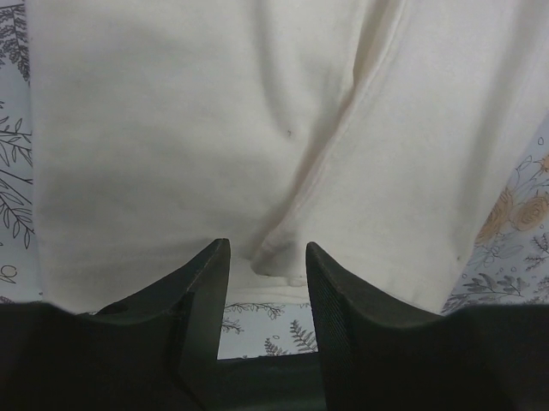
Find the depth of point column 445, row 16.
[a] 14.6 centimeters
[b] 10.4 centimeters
a
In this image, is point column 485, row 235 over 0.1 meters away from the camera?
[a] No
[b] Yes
b
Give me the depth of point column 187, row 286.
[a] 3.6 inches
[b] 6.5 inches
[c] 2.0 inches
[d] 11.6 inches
a
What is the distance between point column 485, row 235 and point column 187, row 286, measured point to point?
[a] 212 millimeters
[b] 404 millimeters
a
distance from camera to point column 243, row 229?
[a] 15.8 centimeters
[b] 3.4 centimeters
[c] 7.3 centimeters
a
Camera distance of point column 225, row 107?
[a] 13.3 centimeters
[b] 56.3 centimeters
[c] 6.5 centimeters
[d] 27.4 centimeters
a
